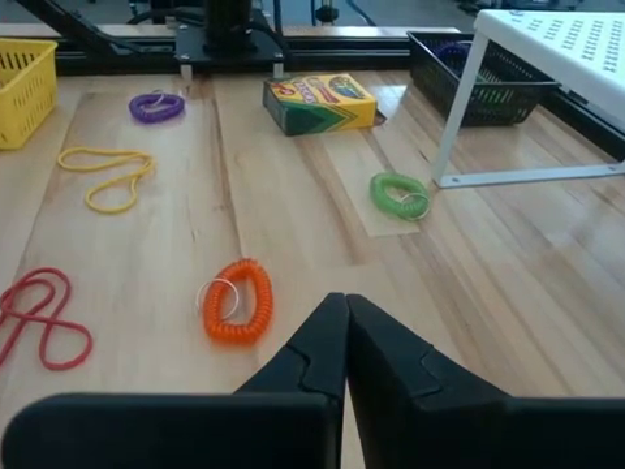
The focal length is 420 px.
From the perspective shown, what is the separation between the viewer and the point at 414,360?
70mm

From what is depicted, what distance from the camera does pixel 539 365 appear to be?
0.24 m

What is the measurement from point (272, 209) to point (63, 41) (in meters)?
0.37

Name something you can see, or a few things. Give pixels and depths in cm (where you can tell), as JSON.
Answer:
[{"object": "thin yellow rubber band", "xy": [132, 179]}, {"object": "thin red rubber band", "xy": [21, 327]}, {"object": "small yellow-and-green cardboard crayon box", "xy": [317, 102], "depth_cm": 40.5}]

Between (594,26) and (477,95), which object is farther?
(477,95)

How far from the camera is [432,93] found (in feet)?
1.56

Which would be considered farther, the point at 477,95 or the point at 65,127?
the point at 477,95

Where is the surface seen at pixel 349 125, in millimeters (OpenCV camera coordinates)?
(37, -108, 423)

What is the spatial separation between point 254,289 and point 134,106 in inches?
10.28

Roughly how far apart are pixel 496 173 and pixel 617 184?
0.384ft

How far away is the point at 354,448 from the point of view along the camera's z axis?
0.20 meters

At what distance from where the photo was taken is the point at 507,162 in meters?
0.41

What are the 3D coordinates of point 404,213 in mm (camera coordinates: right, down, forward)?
(71, -16, 326)

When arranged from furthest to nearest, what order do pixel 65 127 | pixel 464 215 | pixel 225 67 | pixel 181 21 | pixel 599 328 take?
pixel 181 21
pixel 225 67
pixel 65 127
pixel 464 215
pixel 599 328

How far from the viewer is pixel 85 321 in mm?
237

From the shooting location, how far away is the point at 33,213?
299 millimetres

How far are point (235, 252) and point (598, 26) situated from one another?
0.28m

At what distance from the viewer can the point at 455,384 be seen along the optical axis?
0.202 feet
